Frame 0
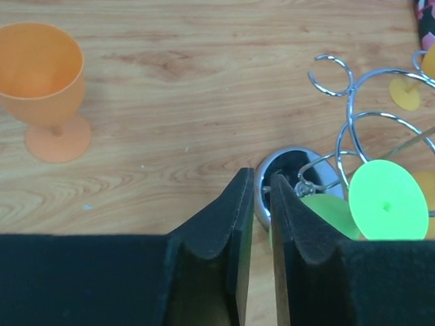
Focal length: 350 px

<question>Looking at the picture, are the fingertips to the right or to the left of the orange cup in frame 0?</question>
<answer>Right</answer>
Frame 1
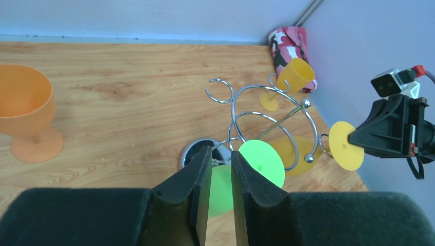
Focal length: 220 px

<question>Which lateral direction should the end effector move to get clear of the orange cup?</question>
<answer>Right</answer>
